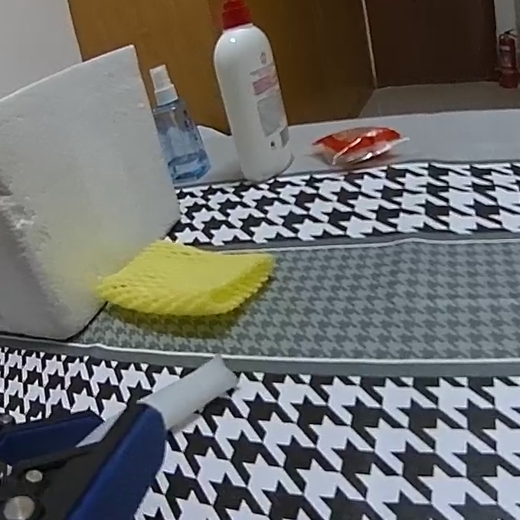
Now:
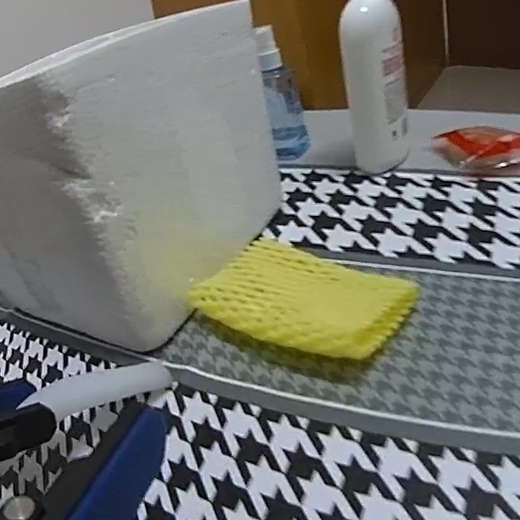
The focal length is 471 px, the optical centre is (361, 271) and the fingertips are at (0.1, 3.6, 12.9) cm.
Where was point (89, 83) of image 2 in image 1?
[6, 122]
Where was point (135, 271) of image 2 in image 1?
[50, 268]
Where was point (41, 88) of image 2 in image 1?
out of view
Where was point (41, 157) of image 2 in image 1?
out of view
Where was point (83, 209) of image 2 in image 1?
[7, 219]
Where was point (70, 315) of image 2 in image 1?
[8, 320]
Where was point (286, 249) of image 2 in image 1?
[176, 247]
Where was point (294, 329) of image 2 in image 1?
[170, 298]
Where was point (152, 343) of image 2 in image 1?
[70, 330]
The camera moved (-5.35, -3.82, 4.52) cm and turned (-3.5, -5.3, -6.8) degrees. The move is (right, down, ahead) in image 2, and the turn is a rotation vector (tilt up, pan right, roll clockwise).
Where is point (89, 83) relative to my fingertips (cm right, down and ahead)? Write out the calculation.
Match in image 1: (6, 122)
Lens distortion: too large to triangulate
Estimated depth ≈ 16.3 cm
Right of the camera ≈ -11.5 cm
Down from the camera ≈ -8.0 cm
Offset = (right, down, depth) − fingertips = (-11.5, -8.0, 16.3) − (0.1, 3.6, 12.9) = (-11.6, -11.6, 3.4) cm
If I closed now, would that point be between the fingertips? no
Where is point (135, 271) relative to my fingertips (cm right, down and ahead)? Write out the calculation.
Match in image 1: (50, 268)
Lens distortion: too large to triangulate
Estimated depth ≈ 20.8 cm
Right of the camera ≈ -10.9 cm
Down from the camera ≈ 0.0 cm
Offset = (right, down, depth) − fingertips = (-10.9, 0.0, 20.8) − (0.1, 3.6, 12.9) = (-11.0, -3.6, 7.9) cm
If I closed now, would that point be between the fingertips? no
